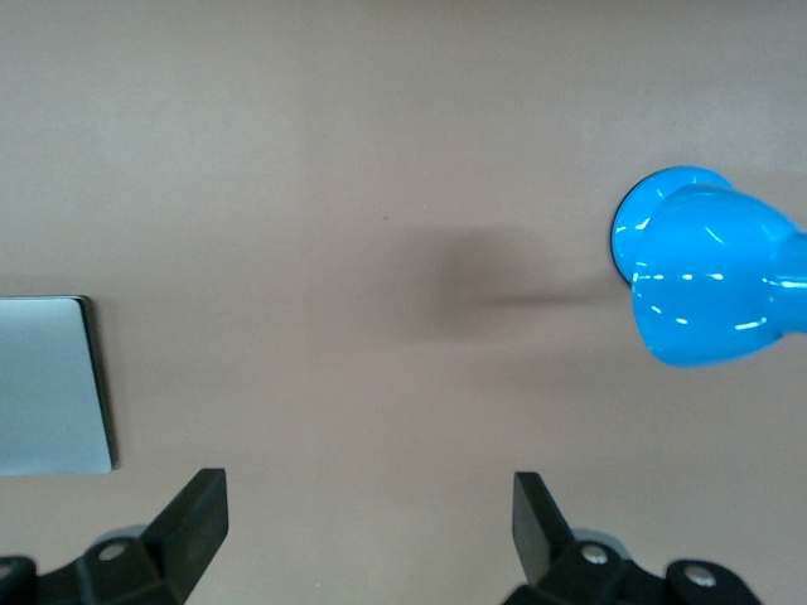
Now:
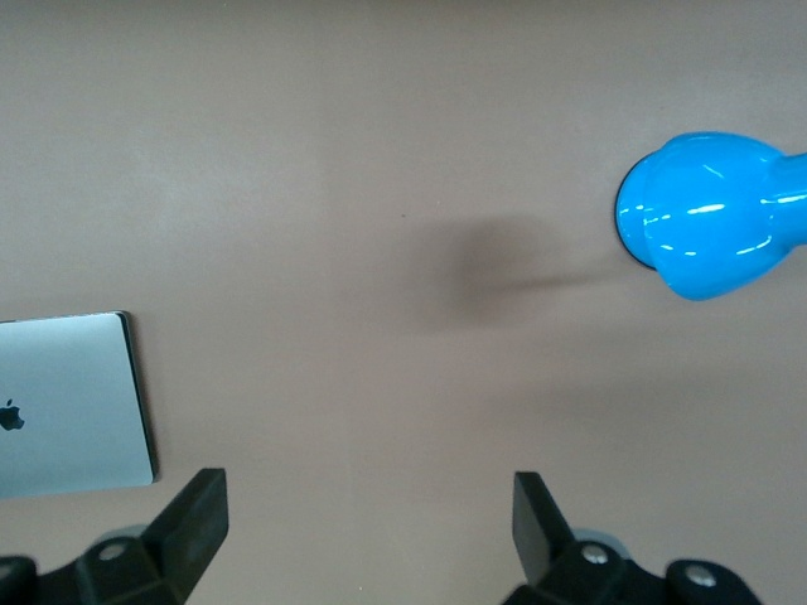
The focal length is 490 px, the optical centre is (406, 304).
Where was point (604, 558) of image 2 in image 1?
on the gripper
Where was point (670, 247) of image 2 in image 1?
[658, 310]
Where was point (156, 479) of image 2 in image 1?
[115, 467]
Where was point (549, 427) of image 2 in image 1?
[519, 445]
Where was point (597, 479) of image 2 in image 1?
[563, 498]
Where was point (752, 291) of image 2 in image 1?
hidden
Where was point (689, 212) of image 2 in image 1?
[684, 276]
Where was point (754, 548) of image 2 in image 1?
hidden
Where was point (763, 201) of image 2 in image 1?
[765, 280]
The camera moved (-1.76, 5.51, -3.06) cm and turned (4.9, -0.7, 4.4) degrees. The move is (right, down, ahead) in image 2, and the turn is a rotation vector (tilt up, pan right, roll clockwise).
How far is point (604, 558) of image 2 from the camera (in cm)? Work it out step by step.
Same point in image 1: it moves with the camera, so can't triangulate
Depth by eye ≈ 10.1 cm
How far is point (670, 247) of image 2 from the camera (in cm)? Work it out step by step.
Same point in image 1: (658, 310)
Lens distortion: small
With the camera's turn undone = (658, 310) rotated by (-4.9, 0.7, -4.4) degrees = (668, 332)
Shift in y = 332 − 247 = 85 px
Pixels from centre = 332 − 304 = 28 px
Depth = (focal length × move down − pixels from centre × move ahead) ÷ shift = (490 × 5.51 − 28 × (-3.06)) ÷ 85 = (2699.9 − (-85.68)) ÷ 85 = 2785.58 ÷ 85 = 32.8 cm
